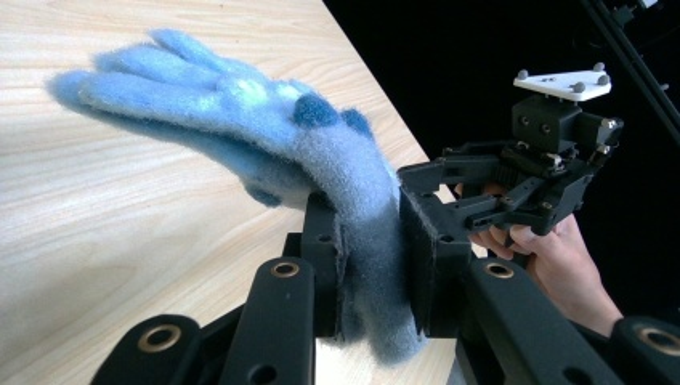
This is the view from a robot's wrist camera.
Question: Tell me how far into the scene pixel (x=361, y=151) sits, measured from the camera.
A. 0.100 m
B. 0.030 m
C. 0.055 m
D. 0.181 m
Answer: A.

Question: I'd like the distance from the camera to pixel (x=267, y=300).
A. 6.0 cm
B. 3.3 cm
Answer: A.

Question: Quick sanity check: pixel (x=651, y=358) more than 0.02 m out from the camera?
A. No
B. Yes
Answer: B.

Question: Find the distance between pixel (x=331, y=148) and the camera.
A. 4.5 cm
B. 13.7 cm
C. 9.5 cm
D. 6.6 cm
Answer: C.

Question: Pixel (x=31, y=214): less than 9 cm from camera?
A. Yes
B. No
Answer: B.

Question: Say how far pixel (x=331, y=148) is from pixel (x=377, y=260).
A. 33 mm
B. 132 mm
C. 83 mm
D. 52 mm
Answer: A.

